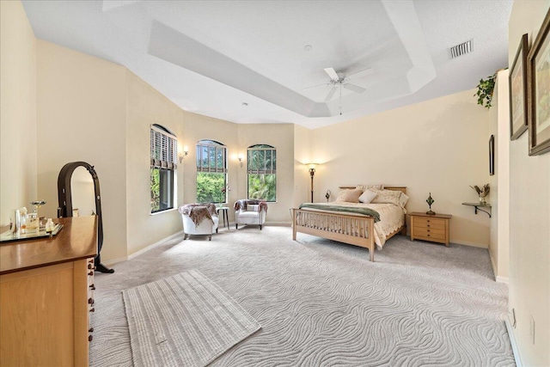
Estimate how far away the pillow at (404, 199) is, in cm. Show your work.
Endpoints: (405, 193), (400, 206)
Real size: about 31.1 cm
Size in pixels = sqrt((405 - 400)^2 + (206 - 193)^2) = 14 px
Focal length: about 210 px
Depth = focal length * real size / size in pixels = 210 * 31.1 / 14 = 466.5 cm
